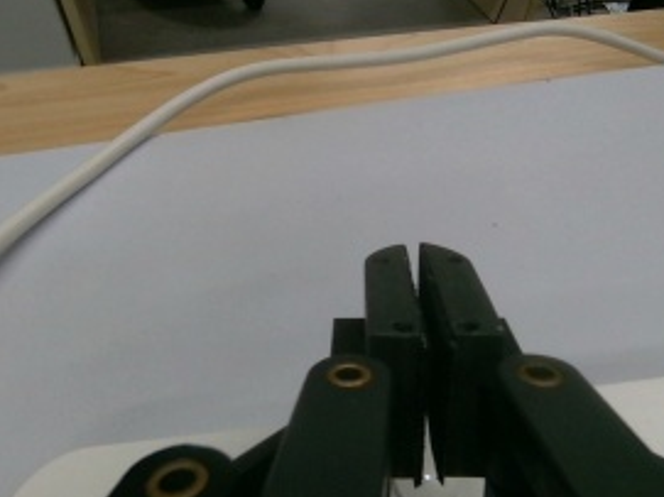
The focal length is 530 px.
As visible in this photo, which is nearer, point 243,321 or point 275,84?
point 243,321

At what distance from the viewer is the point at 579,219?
21.3 centimetres

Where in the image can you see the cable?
(79, 179)

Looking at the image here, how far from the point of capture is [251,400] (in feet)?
0.52

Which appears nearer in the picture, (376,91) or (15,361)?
(15,361)

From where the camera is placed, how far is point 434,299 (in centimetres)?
8.6

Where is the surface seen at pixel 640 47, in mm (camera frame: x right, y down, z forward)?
(183, -119, 306)

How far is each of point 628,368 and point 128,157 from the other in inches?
8.06

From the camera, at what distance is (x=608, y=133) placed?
0.820ft

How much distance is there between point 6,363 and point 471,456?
146 mm

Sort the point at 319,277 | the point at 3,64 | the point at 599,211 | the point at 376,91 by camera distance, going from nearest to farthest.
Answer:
the point at 319,277 < the point at 599,211 < the point at 376,91 < the point at 3,64

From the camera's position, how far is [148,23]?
5.078 ft

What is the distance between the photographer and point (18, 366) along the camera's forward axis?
0.534 feet

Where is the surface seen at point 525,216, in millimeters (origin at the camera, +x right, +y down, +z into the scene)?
(79, -13, 212)

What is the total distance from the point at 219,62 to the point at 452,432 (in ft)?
0.91

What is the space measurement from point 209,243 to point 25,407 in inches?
3.00

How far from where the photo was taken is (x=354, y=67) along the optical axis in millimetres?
270

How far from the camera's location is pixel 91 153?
223mm
